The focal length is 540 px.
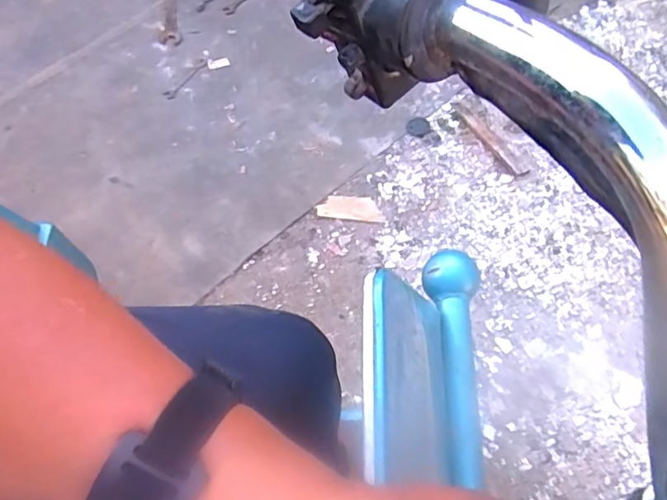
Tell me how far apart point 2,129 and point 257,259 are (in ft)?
2.55

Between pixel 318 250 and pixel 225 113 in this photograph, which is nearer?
pixel 318 250

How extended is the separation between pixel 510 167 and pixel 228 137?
26.82 inches

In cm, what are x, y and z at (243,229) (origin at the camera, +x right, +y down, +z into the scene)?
(-20.4, -4.6, 121.3)

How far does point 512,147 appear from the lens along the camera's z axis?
1.27m

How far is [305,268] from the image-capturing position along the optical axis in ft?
3.88

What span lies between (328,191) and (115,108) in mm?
608

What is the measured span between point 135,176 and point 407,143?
65.8 cm

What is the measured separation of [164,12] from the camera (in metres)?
1.51

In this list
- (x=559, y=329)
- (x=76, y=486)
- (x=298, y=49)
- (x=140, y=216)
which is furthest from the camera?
(x=298, y=49)

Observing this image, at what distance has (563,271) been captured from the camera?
3.776 ft

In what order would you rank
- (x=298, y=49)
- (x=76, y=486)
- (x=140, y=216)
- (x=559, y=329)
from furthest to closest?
1. (x=298, y=49)
2. (x=140, y=216)
3. (x=559, y=329)
4. (x=76, y=486)

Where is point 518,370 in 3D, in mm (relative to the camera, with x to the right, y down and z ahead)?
(367, 240, 1066)

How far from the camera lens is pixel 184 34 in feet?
4.85

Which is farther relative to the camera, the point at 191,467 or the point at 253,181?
the point at 253,181

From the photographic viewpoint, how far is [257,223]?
122.0 centimetres

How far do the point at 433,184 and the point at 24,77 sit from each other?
3.591ft

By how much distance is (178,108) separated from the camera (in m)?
1.39

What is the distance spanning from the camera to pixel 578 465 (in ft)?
3.28

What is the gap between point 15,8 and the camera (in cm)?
159.3

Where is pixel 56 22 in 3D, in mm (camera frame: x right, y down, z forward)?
(-782, -642, 1518)

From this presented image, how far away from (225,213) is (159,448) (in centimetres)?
106.2

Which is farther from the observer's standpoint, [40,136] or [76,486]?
[40,136]
